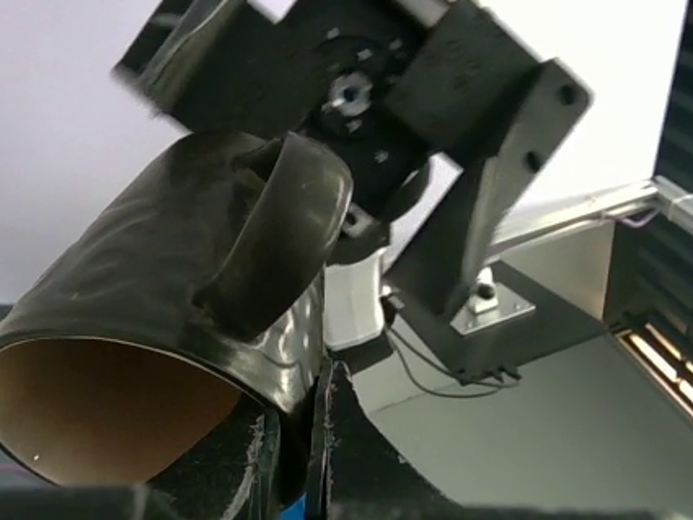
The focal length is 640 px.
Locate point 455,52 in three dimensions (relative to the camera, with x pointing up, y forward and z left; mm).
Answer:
(75, 235, -39)

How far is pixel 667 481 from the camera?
2.995m

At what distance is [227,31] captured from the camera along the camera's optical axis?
0.223 m

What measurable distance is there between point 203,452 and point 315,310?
0.051 metres

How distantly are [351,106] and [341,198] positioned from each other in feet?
0.459

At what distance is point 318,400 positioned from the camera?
0.373 ft

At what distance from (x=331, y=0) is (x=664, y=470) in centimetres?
339.9

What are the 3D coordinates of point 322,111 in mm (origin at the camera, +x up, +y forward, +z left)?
(55, 239, 9)

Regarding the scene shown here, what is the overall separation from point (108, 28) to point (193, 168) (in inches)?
22.70

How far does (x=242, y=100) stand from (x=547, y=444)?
10.984 ft

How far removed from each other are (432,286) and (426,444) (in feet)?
10.795

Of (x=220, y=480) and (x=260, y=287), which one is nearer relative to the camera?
(x=220, y=480)

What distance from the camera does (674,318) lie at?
326.1cm

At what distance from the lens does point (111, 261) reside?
111 millimetres

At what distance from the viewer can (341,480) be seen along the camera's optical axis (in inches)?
3.10

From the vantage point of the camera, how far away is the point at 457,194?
0.682ft

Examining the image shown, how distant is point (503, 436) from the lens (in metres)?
3.302

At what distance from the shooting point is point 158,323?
0.327 feet

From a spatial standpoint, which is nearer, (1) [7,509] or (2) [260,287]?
(1) [7,509]

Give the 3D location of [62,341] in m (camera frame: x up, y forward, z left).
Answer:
(-0.017, 0.132, 0.060)

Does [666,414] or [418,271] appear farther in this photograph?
[666,414]

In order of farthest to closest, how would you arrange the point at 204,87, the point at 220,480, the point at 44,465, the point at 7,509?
the point at 204,87, the point at 44,465, the point at 220,480, the point at 7,509

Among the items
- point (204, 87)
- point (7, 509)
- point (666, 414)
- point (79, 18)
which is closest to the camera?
point (7, 509)
